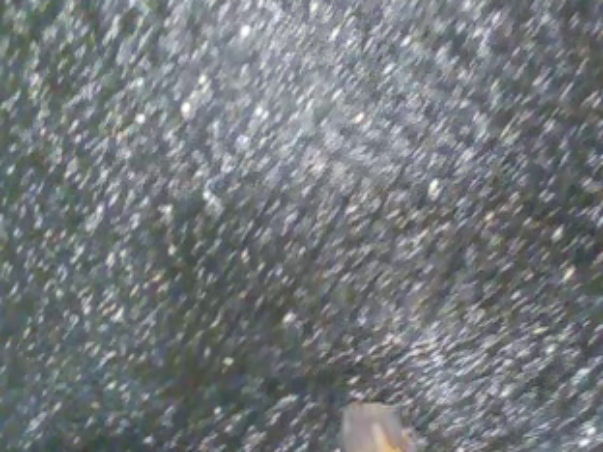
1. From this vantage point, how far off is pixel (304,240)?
12.7 inches
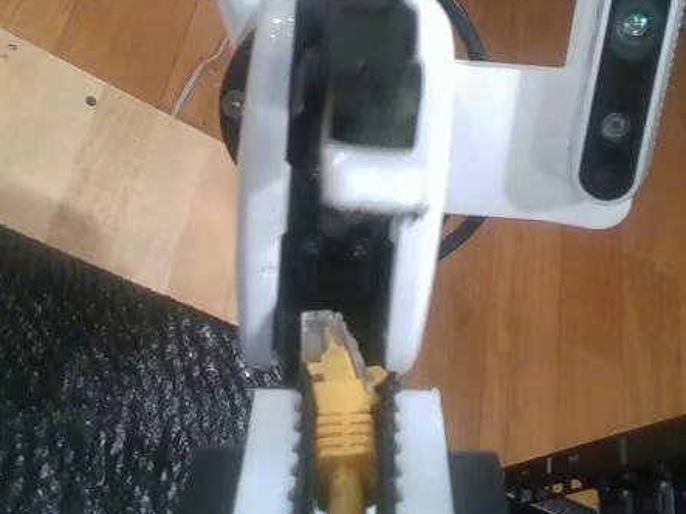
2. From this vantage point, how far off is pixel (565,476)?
25.2 inches
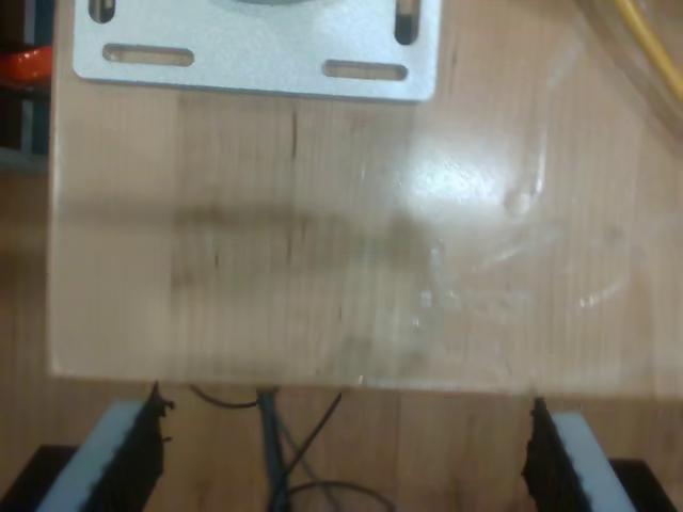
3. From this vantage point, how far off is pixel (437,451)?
39.5 inches
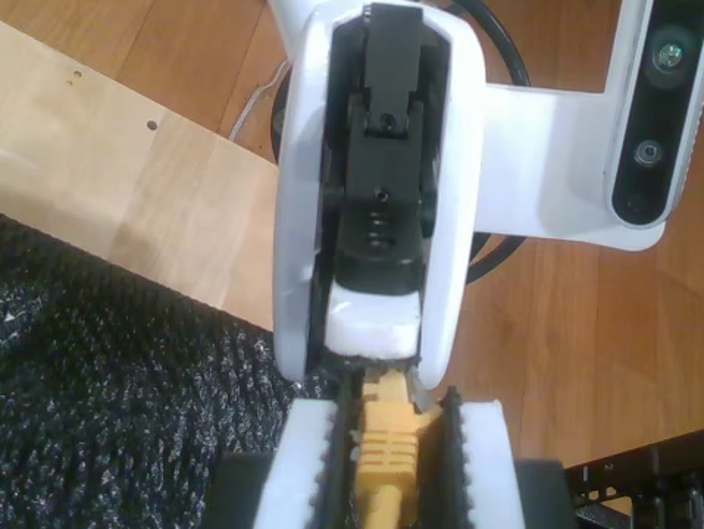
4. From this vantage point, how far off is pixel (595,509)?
27.6 inches
